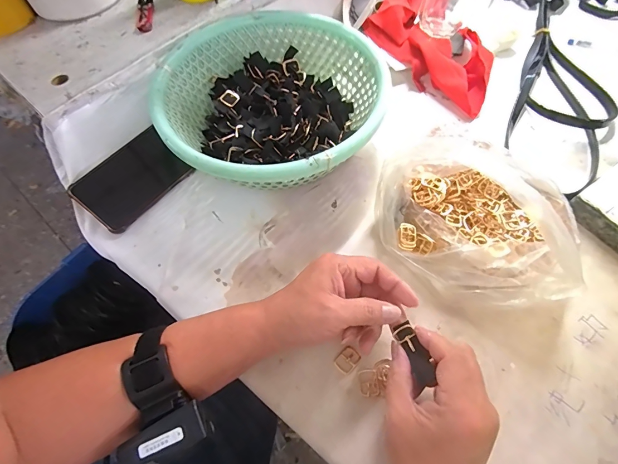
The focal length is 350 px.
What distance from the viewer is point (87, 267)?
3.331ft

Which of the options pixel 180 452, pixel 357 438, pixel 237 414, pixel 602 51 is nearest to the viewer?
pixel 180 452

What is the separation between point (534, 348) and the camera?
0.322 m

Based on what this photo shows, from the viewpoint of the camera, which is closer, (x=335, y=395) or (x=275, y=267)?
(x=335, y=395)

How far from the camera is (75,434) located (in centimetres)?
25.9

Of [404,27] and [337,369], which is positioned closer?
[337,369]

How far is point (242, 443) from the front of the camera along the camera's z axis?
43.5 centimetres

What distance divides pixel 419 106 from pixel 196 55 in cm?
30.1

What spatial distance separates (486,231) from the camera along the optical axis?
0.371 meters

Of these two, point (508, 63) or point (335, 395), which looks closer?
point (335, 395)

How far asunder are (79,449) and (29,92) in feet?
1.248

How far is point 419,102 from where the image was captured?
480mm

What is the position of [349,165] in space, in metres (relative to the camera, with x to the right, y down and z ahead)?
(0.051, -0.083, 0.432)

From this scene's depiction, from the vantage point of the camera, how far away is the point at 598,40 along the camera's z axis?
1.710ft

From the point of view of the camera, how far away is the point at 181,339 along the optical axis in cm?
28.9

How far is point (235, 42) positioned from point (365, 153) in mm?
230

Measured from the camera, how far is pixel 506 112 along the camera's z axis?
1.514 feet

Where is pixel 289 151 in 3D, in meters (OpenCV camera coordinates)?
(-0.022, -0.091, 0.388)

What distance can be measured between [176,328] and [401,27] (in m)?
0.510

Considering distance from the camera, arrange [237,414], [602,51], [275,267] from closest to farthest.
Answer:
[275,267], [237,414], [602,51]

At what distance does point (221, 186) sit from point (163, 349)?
211mm

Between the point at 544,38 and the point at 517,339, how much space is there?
472mm

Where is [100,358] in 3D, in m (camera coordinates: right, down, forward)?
(-0.167, 0.101, 0.281)
